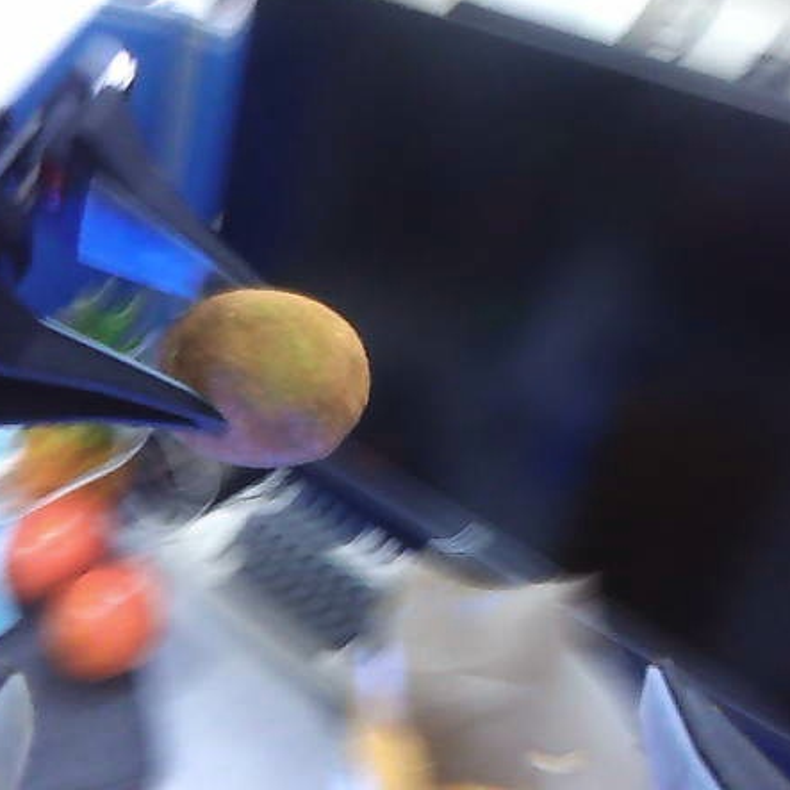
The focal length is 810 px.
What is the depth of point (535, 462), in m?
0.58
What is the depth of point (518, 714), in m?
0.40
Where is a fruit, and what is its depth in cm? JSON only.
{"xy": [270, 375], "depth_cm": 23.4}
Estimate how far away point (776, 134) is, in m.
0.45
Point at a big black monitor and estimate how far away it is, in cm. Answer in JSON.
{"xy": [600, 345], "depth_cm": 53.2}
